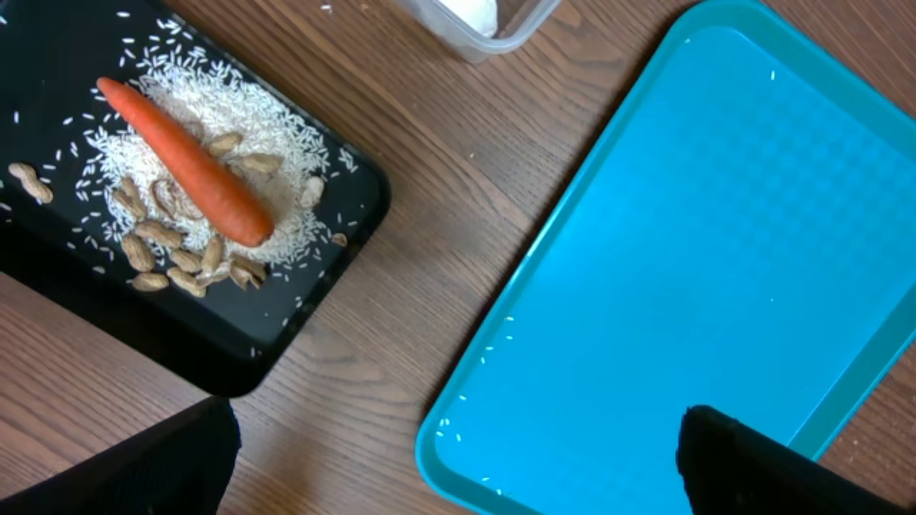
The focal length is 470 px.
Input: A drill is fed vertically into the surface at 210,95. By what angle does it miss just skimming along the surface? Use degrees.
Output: 85
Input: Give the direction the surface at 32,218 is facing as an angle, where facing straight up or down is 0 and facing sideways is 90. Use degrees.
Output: 2
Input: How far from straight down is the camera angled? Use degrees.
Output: 13
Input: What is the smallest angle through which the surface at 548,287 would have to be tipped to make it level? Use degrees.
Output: 1
